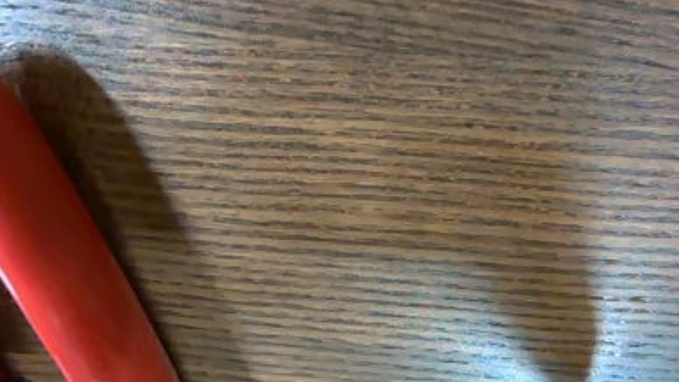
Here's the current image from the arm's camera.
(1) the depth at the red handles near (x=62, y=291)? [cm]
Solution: 7.7
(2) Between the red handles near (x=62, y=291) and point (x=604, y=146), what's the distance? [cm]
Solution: 8.1
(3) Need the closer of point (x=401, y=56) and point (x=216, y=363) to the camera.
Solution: point (x=401, y=56)
